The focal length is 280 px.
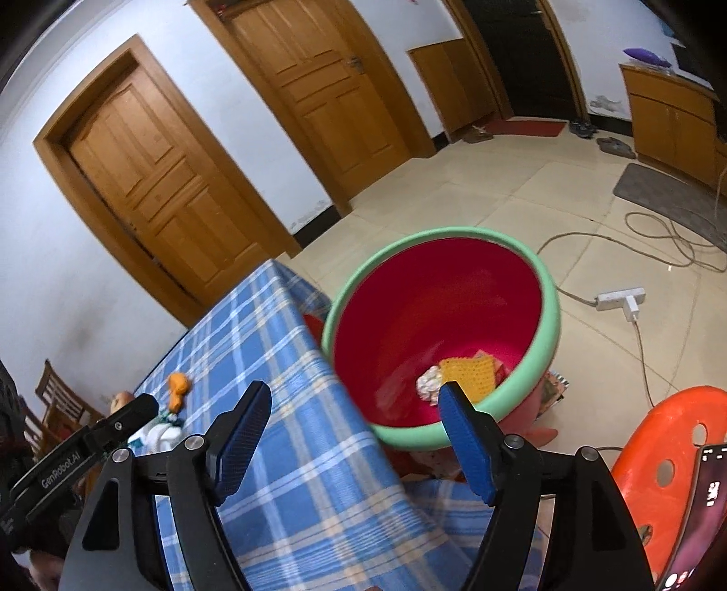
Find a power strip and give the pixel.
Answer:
(620, 300)

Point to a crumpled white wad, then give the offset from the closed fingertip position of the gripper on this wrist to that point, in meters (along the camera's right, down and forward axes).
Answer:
(430, 382), offset (0.111, 0.074, 0.286)

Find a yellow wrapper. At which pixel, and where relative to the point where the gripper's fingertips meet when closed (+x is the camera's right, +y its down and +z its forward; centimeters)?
[468, 371], offset (16.6, 5.4, 26.4)

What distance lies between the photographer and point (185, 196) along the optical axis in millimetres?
1535

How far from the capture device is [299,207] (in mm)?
1737

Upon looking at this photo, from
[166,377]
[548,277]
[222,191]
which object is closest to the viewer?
[548,277]

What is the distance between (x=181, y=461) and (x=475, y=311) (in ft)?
1.26

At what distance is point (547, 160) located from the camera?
1.20 metres

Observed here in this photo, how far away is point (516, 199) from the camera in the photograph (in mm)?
1123

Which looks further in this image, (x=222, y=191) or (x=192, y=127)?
(x=222, y=191)

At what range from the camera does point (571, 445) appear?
0.45 metres

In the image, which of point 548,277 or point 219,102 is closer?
point 548,277

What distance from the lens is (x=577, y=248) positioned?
2.547 feet

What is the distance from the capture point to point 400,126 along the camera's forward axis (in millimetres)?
1899

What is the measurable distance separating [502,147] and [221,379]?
2.11 meters

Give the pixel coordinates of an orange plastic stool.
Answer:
(673,437)

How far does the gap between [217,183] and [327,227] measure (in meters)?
0.84

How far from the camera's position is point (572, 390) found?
0.54 m

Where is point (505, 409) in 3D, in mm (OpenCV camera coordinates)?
(96, 64, 156)

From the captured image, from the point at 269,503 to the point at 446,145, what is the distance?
8.239 feet

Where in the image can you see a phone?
(700, 514)

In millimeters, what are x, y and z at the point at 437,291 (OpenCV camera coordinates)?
(108, -27, 372)
